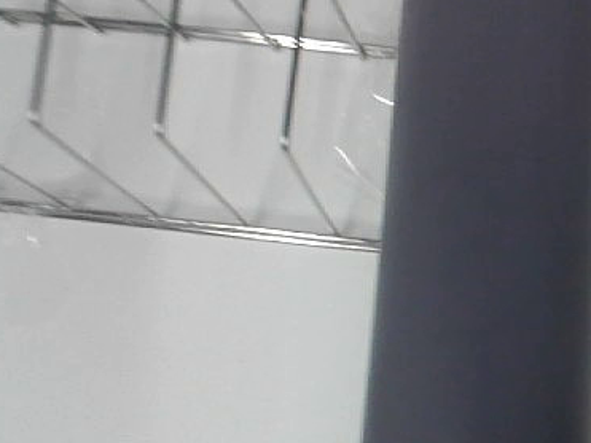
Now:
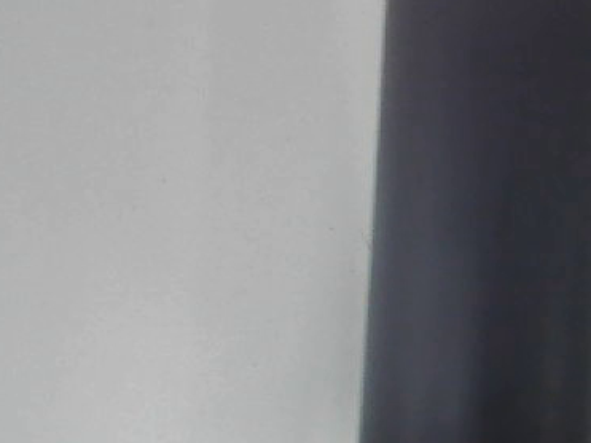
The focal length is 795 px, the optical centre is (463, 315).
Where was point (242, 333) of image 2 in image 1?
out of view
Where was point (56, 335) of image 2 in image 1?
out of view
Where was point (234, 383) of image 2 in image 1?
out of view
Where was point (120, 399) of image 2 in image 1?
out of view
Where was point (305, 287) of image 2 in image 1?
out of view
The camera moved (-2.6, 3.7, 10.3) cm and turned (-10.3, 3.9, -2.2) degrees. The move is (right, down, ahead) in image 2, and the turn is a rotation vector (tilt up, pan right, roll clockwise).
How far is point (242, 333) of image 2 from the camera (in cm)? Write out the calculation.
Same point in image 1: out of view, so can't triangulate
Estimated depth ≈ 23.1 cm
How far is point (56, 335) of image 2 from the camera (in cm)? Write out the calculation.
Same point in image 1: out of view, so can't triangulate
Estimated depth ≈ 22.7 cm
